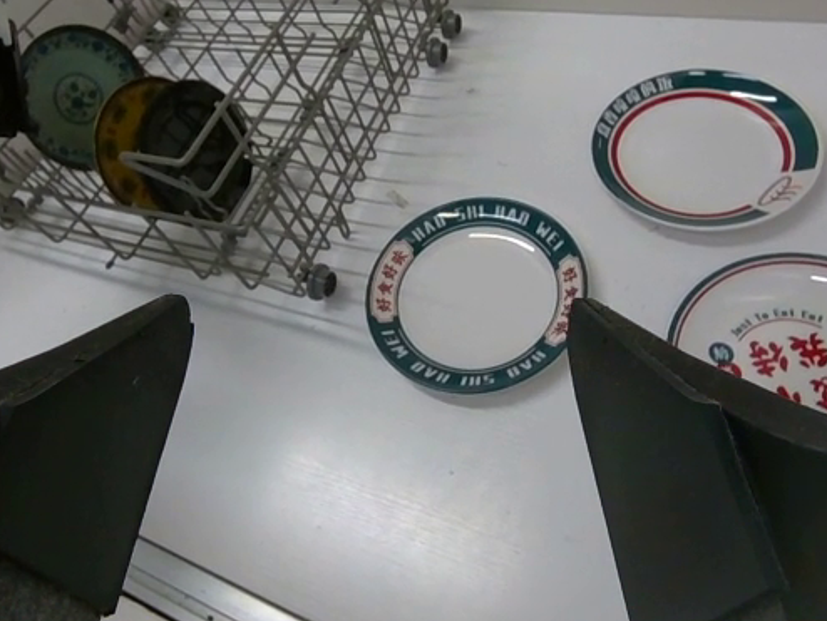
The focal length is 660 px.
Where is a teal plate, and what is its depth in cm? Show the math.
Position in the image: (76, 64)
Edges: (38, 147), (101, 31)
Span in pixels = sqrt((101 - 38)**2 + (147 - 31)**2) = 132 px
True span ~ 14.0 cm
Distance = focal length * true span / span in pixels = 660 * 14.0 / 132 = 70.0 cm
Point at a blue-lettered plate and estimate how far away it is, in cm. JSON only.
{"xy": [474, 288], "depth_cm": 60.3}
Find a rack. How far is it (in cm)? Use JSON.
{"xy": [310, 12], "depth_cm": 90.8}
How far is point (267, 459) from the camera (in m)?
0.568
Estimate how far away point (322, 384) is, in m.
0.594
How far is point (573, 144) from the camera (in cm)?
67.6
